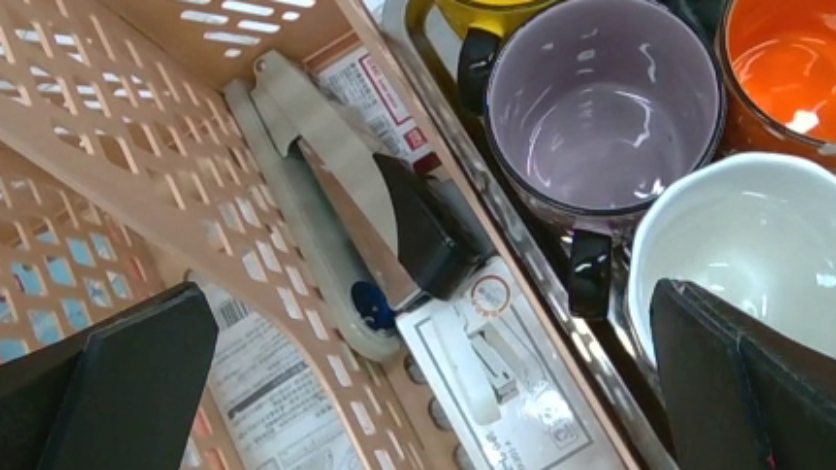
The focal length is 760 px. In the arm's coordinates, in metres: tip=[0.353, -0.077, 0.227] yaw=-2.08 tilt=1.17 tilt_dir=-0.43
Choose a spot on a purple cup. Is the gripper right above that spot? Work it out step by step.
Purple cup: pixel (604, 92)
Where the gripper would land: (521, 367)
Error right in the picture ≈ 0.039 m
Error up in the picture ≈ 0.126 m
Picture right, in the arm's axes = (cos(yaw), sin(yaw)) = (cos(-2.08), sin(-2.08)) = (-0.487, -0.873)
Picture up, in the arm's axes = (-sin(yaw), cos(yaw)) = (0.873, -0.487)
Move = error right × picture right + error up × picture up = 0.039 × (-0.487, -0.873) + 0.126 × (0.873, -0.487) = (0.091, -0.095) m
Goal = tip + move = (0.353, -0.077) + (0.091, -0.095) = (0.444, -0.172) m
Distance to move = √(0.091² + (-0.095)²) = 0.132 m
Lined up (within 0.02 m)? 0.132 ≥ 0.02, so no
